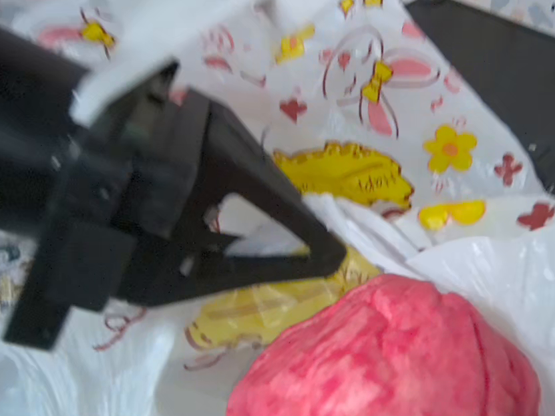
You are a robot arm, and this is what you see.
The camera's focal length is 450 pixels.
Estimate how far the red apple at 386,368 lies from the spot at pixel 238,181 in the physical scene. Use meters. Just the number.
=> 0.096
Camera distance of the spot at pixel 238,181? Use meters. Just the number.
=> 0.167
I'd like the distance from the camera to the red apple at 386,368. Use meters. Just the number.
=> 0.085
How far back from the lens is the spot at pixel 373,404? Use meters. Just the number.
=> 0.080
What's the camera's distance to the spot at pixel 401,322? Use meters. Just the number.
=> 0.093
How distant is the spot at pixel 401,322 from the spot at pixel 373,404? Use meters. Just the number.
=> 0.019
The spot at pixel 75,116: more than 0.33 m from the lens or not? Write 1 for yes and 0 for no.
=> 0
How far is the spot at pixel 368,83 away from the spot at pixel 271,391? Use meters. Just the number.
=> 0.223
